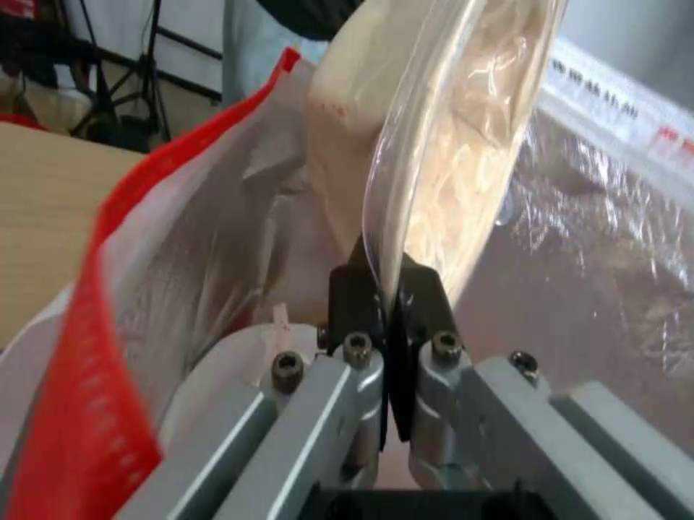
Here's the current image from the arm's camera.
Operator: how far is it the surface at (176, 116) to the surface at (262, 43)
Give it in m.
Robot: approximately 1.48 meters
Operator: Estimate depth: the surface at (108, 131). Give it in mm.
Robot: approximately 1501 millimeters
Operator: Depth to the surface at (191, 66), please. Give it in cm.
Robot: approximately 225 centimeters
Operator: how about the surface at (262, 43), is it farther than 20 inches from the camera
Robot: yes
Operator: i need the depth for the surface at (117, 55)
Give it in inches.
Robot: approximately 81 inches
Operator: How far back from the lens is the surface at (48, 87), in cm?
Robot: approximately 133 centimeters
